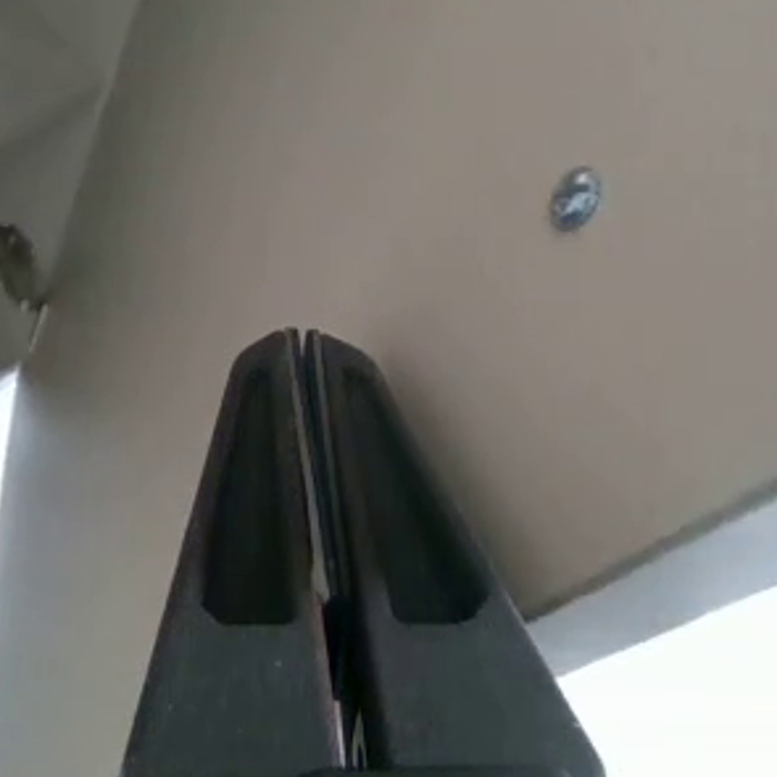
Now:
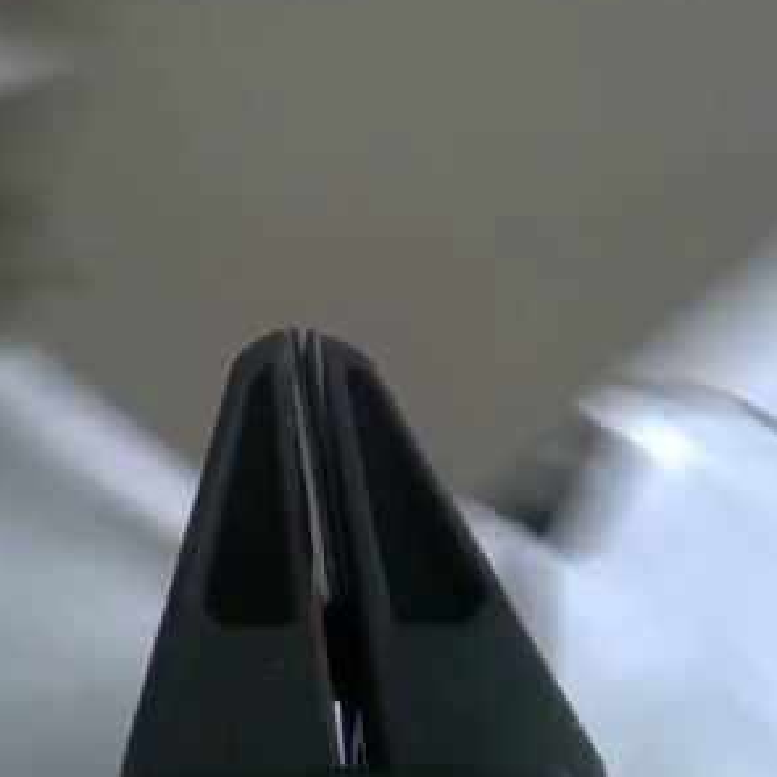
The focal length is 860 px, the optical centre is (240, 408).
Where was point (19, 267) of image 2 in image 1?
[53, 304]
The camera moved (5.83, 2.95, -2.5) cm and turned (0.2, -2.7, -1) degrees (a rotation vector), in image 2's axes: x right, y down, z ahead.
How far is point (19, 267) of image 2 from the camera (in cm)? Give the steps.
In image 1: (53, 304)
Lens distortion: small
Without the rotation = (53, 304) rotated by (-0.2, 2.7, 1) degrees = (97, 305)
Shift in x = 97 - 19 = 78 px
Pixels from centre = 97 - 240 = -143 px
Depth = (focal length * move right - pixels from centre * move ahead) / shift = (860 * 5.83 - (-143) * (-2.5)) / 78 = (5013.8 - 357.5) / 78 = 4656.3 / 78 = 59.7 cm
